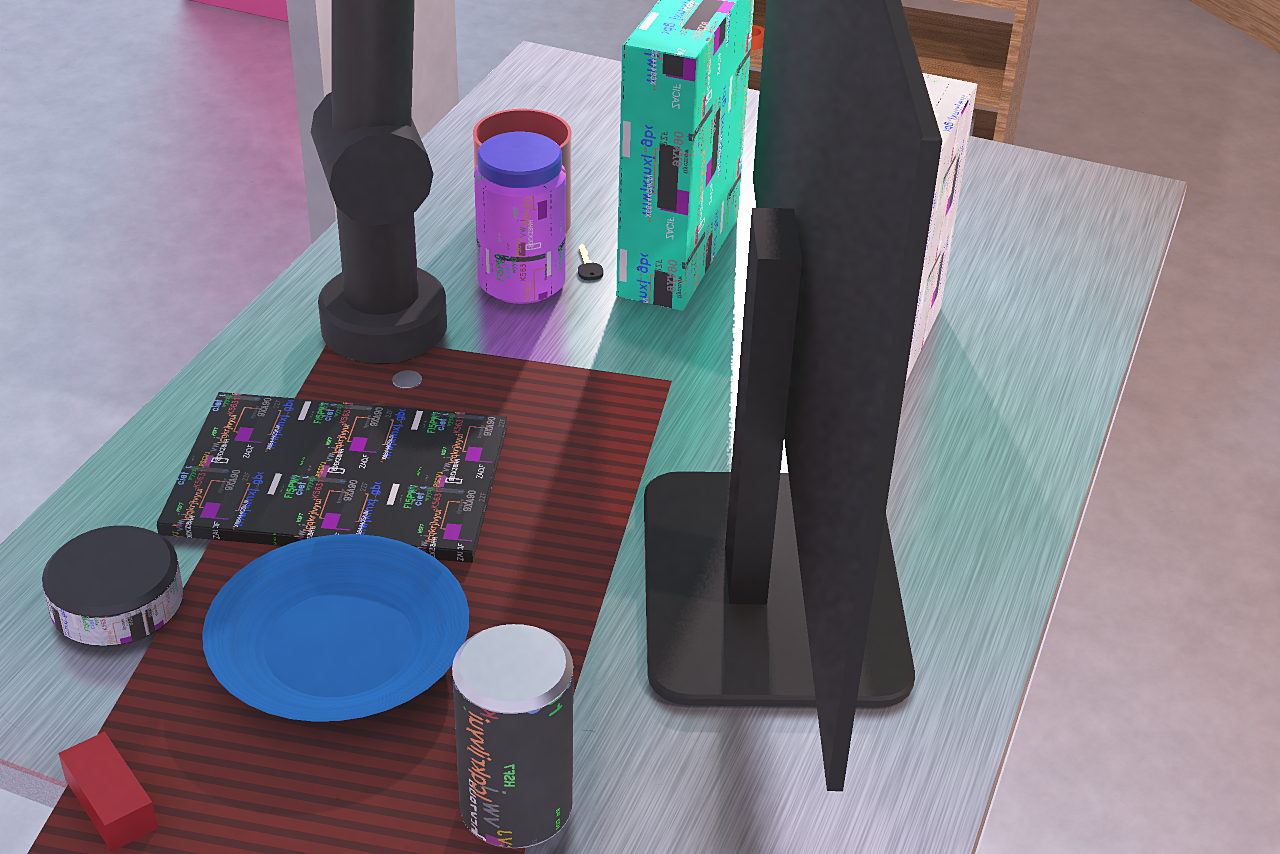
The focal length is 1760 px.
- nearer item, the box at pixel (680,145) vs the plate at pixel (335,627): the plate
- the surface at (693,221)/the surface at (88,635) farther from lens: the surface at (693,221)
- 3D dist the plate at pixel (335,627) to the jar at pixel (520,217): 0.396 m
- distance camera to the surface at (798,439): 1.011 m
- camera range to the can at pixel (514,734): 0.947 m
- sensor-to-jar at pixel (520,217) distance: 1.385 m
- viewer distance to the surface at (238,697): 1.067 m
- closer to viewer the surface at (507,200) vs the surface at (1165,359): the surface at (507,200)
